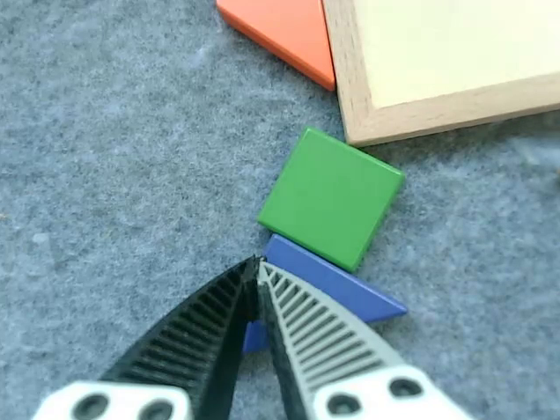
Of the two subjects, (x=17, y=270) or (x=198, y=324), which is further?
(x=17, y=270)

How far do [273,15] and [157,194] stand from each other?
7.3 cm

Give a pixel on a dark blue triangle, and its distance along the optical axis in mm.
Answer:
(337, 288), 122 mm

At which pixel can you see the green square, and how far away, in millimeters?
[332, 197], 125 millimeters

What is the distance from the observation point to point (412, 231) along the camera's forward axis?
131 mm

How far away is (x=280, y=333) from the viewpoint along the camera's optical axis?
0.09 meters

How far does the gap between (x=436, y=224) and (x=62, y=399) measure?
0.365ft

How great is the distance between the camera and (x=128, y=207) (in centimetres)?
14.4

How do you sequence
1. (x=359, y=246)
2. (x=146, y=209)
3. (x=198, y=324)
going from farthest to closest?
(x=146, y=209) > (x=359, y=246) > (x=198, y=324)

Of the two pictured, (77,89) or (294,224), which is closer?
(294,224)

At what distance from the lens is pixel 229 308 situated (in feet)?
0.35

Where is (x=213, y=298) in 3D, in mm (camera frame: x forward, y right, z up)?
(108, -18, -24)

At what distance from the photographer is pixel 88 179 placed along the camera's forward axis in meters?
0.15

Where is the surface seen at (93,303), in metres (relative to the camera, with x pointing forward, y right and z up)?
(0.143, -0.067, -0.033)

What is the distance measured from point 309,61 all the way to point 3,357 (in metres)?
0.15

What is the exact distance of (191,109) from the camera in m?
0.14

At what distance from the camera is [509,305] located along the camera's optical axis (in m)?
0.12

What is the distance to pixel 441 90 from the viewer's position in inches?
5.05

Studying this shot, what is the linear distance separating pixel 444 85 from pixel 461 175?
2.9cm
